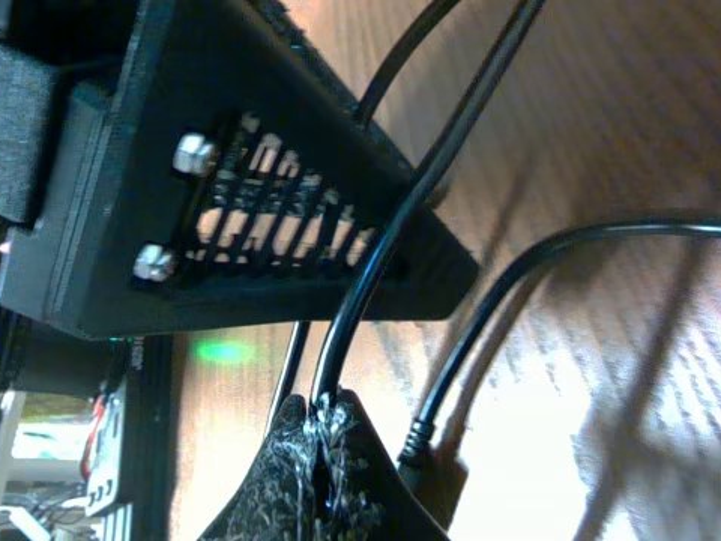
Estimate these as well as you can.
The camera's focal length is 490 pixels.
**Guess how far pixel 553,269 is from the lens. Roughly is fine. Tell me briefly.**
The range from the camera to pixel 553,269 is 0.12 metres.

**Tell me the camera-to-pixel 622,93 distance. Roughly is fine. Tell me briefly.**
The distance from the camera to pixel 622,93 is 0.12 metres.

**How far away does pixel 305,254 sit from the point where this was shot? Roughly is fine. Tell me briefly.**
Pixel 305,254 lies at roughly 0.09 metres from the camera.

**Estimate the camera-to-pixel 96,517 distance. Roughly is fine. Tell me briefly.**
The depth of pixel 96,517 is 0.28 metres.

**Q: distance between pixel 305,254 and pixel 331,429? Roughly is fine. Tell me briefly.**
The straight-line distance between pixel 305,254 and pixel 331,429 is 0.03 metres.

